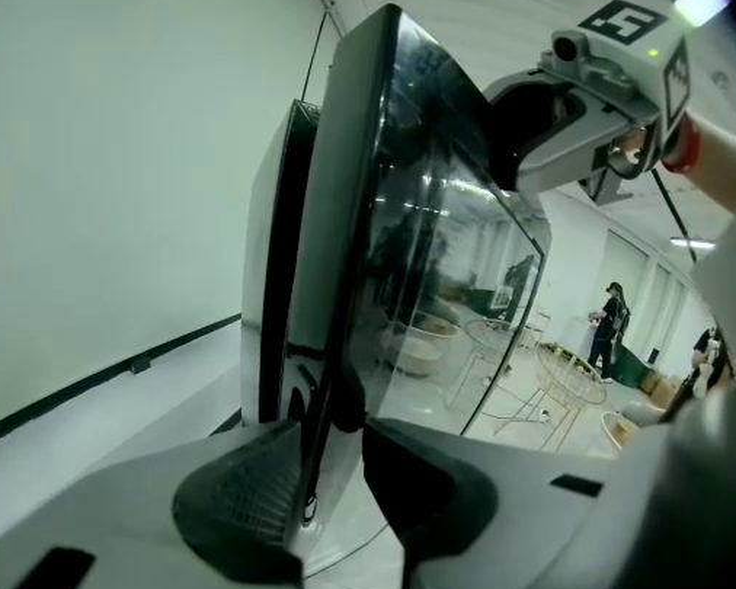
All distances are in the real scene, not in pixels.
The estimated distance from point (501, 439) to point (234, 295) is 1881 millimetres.
The camera depth at point (168, 204) is 520 millimetres.
The estimated depth of point (134, 290) from the camera is 458 millimetres.
In the depth comparison of point (234, 295) and point (201, 298), the closer one is point (201, 298).
The z-distance from the camera to point (501, 439) is 1236 millimetres.
Point (191, 345) sits 786 millimetres from the camera.
Straight-line distance, point (191, 345) to point (201, 298): 244 millimetres.
